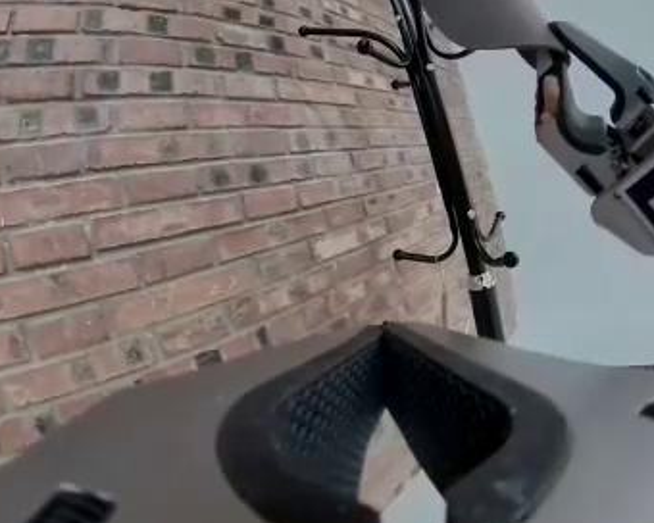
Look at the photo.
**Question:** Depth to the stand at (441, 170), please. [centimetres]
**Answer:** 44.2

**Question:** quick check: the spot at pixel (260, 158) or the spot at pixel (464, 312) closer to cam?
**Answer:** spot at pixel (260, 158)

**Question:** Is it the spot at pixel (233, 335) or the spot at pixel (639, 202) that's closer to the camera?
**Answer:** spot at pixel (639, 202)

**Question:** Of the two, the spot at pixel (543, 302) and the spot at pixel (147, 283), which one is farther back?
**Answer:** spot at pixel (543, 302)

